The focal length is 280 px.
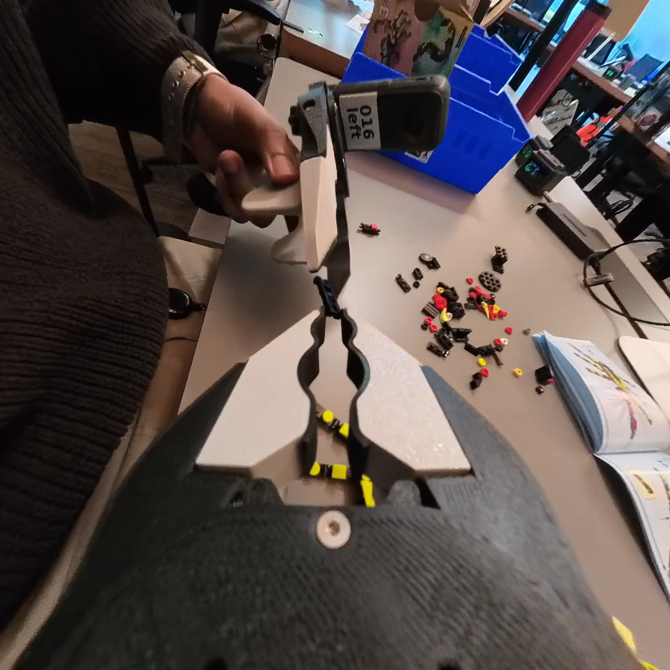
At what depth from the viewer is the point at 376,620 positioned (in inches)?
1.59

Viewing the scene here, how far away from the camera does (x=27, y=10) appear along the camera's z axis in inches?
7.39

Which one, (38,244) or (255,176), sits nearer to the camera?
(38,244)

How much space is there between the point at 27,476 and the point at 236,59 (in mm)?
1080

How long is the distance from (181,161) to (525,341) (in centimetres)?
40.9

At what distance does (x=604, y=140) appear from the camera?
2081 mm

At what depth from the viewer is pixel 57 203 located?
0.183 meters

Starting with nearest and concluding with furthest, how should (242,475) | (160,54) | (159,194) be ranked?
(242,475), (160,54), (159,194)

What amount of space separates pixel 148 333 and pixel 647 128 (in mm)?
2392

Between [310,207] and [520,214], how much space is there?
1.741 ft

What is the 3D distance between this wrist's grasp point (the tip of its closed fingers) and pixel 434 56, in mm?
507

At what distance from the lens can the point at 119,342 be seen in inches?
6.72

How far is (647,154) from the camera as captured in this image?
153.1 centimetres

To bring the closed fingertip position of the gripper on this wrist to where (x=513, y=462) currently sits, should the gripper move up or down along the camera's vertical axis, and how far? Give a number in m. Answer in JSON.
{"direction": "down", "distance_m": 0.044}

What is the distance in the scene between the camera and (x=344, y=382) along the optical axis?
0.764 feet

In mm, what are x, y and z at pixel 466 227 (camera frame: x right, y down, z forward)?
(200, -164, 429)

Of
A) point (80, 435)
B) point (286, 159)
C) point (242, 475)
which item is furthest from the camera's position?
point (286, 159)

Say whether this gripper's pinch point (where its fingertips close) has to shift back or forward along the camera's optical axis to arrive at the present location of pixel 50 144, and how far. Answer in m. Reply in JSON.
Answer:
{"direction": "forward", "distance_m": 0.024}

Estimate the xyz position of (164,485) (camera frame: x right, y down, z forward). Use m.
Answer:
(-0.036, 0.032, 0.060)

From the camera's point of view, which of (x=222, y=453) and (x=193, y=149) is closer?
(x=222, y=453)

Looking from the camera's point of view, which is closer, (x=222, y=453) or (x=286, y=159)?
(x=222, y=453)

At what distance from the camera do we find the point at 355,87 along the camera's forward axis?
0.701 ft

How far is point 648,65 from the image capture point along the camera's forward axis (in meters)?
3.518

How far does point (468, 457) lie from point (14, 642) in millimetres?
227

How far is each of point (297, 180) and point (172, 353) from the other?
0.529ft

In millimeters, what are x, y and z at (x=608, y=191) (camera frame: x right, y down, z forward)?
(1873, -984, 1926)

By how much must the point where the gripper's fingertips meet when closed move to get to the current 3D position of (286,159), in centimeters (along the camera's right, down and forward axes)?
(-3.1, -9.5, 2.4)
